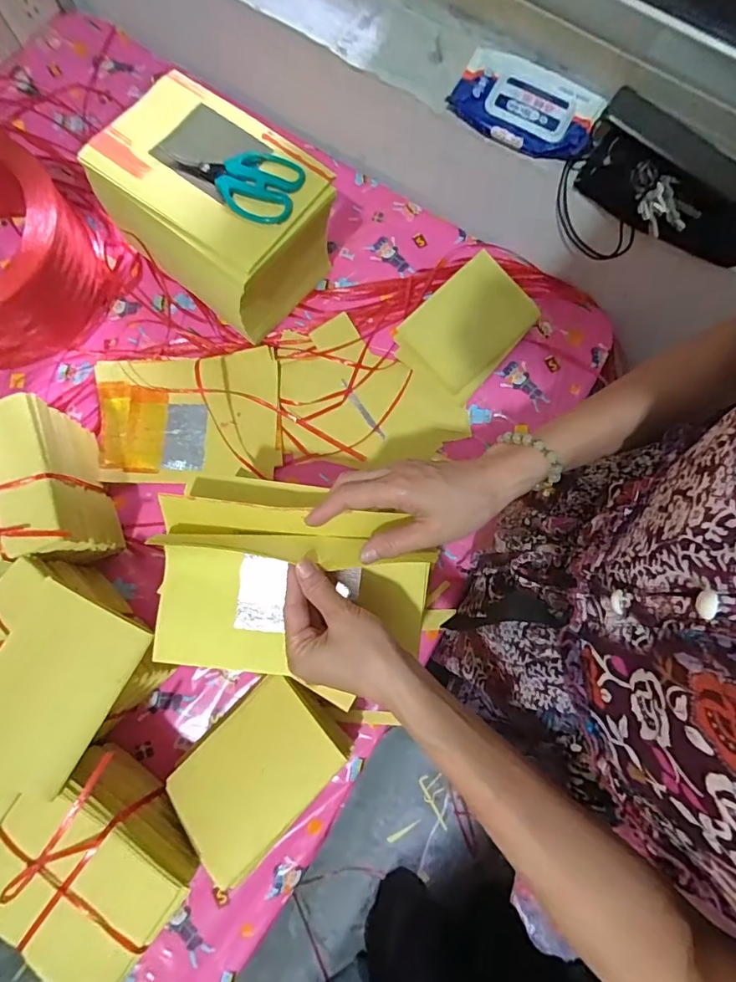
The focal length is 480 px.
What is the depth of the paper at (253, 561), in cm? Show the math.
Edge pixels: (164, 574), (430, 574)
Physical span ≈ 22.3 cm
Apparent span = 430 − 164 = 266 px
Distance from the camera = focal length × physical span / apparent span = 480 × 22.3 / 266 = 40.2 cm
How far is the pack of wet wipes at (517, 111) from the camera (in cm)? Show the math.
Edge pixels: (461, 76), (588, 139)
Physical span ≈ 17.0 cm
Apparent span = √((588 − 461)² + (139 − 76)²) = 142 px
Distance from the camera = focal length × physical span / apparent span = 480 × 17.0 / 142 = 57.5 cm
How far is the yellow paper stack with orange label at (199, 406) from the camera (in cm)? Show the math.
Edge pixels: (100, 414), (279, 414)
Physical span ≈ 23.4 cm
Apparent span = 279 − 100 = 179 px
Distance from the camera = focal length × physical span / apparent span = 480 × 23.4 / 179 = 62.7 cm
